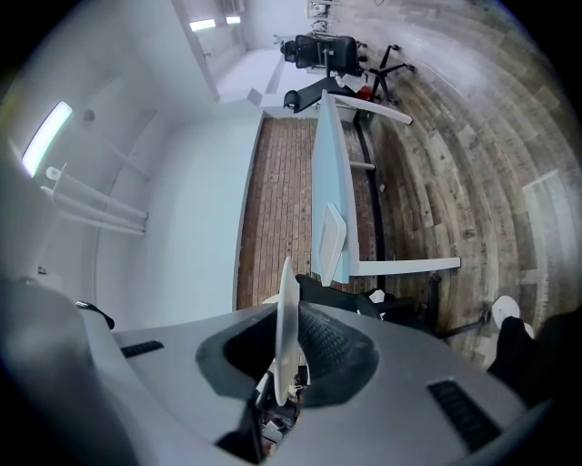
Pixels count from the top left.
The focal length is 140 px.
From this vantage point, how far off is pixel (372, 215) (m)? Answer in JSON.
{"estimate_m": 1.331}
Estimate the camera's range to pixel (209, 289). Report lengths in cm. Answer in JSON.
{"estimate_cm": 109.4}
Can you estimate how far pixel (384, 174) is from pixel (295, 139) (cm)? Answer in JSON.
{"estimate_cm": 116.5}
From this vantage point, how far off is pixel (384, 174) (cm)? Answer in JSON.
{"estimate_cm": 124.1}
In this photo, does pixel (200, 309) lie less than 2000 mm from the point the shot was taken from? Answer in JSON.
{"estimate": true}
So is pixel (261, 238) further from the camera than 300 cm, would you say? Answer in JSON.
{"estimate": false}
